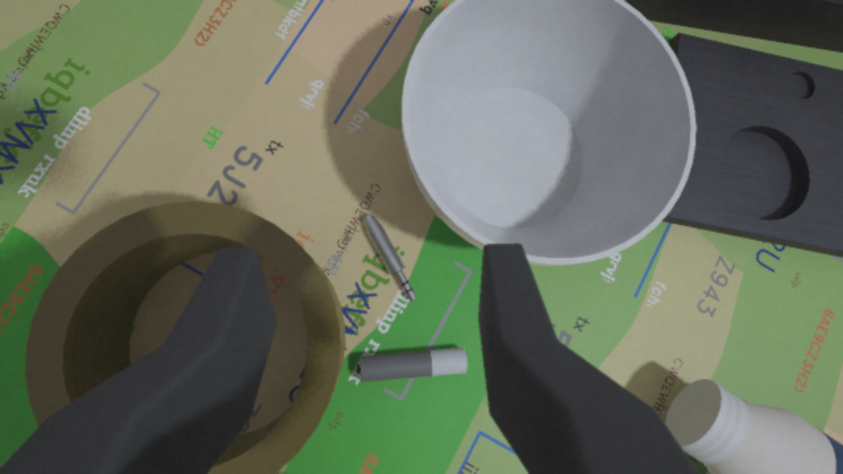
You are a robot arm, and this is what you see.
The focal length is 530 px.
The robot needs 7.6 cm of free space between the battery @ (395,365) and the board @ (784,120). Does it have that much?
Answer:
yes
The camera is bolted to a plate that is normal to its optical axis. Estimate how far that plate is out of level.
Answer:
approximately 10°
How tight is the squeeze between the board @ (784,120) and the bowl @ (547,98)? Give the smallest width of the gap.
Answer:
approximately 2.8 cm
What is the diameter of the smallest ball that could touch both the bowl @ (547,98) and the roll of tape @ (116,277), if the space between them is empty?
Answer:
approximately 4.5 cm
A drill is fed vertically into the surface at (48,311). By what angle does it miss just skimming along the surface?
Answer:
approximately 90°
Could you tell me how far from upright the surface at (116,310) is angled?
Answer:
approximately 0°
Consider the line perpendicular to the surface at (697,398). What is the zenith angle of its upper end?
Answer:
approximately 90°
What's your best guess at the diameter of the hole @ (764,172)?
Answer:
approximately 4.6 cm
